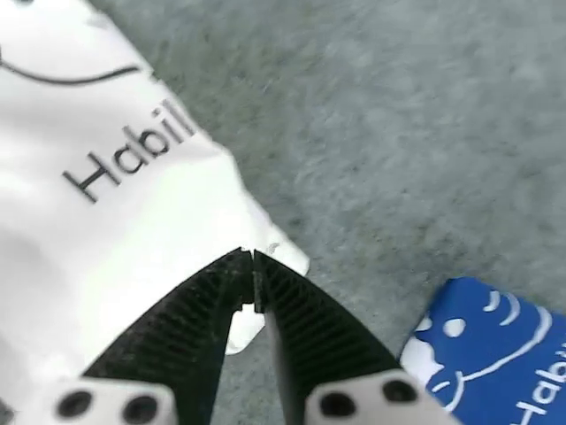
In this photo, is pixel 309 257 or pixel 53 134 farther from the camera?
pixel 309 257

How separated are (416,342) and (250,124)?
142 millimetres

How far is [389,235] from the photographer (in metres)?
0.219

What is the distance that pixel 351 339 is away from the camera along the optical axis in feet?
0.310

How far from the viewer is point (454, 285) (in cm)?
20.3

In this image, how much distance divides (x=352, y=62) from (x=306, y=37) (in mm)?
26

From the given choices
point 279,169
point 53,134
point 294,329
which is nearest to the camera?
point 294,329

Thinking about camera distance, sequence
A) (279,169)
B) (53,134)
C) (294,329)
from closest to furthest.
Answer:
1. (294,329)
2. (53,134)
3. (279,169)

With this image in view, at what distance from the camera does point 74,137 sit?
180 millimetres

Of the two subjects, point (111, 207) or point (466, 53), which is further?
point (466, 53)

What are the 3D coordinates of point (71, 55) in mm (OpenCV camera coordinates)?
(-92, -68, 180)

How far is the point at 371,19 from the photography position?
0.202 metres

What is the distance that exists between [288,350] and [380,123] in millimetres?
149

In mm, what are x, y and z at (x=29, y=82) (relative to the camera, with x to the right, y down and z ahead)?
(-108, -54, 175)

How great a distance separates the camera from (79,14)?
0.182m

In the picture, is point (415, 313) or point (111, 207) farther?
point (415, 313)

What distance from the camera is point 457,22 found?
0.209 meters

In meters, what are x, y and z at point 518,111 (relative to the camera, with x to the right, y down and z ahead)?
(0.131, -0.052, 0.220)

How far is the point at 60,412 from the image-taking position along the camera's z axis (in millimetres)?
71

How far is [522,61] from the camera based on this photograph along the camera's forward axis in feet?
0.710

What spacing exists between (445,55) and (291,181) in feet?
0.340

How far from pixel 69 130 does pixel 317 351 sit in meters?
0.151

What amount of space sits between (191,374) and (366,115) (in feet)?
0.534
